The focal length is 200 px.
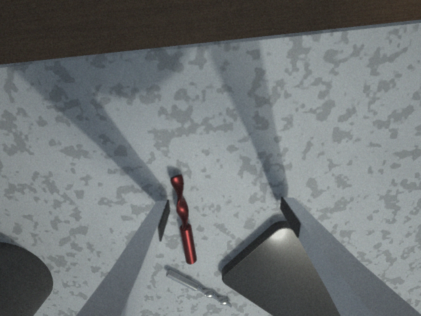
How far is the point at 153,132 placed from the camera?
13.1 cm

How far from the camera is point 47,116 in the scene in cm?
12.7

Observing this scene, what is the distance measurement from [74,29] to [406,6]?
3.400ft

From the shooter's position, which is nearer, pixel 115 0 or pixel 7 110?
pixel 7 110

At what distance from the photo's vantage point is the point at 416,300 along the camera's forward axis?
18.0cm

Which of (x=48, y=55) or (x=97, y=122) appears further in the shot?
(x=48, y=55)

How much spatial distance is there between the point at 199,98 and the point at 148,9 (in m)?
0.68

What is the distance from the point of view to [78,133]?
0.13 metres

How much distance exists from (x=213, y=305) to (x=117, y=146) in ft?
0.52

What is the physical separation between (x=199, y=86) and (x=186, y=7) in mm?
661

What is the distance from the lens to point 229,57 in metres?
0.12

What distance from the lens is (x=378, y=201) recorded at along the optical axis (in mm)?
148

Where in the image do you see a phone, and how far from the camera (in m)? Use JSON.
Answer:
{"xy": [279, 276], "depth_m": 0.159}

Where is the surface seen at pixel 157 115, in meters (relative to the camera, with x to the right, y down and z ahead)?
(-0.033, -0.026, 0.127)

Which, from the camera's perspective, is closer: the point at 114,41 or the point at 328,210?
the point at 328,210

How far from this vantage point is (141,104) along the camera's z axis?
0.12 meters

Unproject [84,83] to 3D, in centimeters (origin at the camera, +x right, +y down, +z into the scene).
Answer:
(-7.5, -4.4, 12.1)

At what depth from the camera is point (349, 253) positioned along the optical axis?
90 millimetres
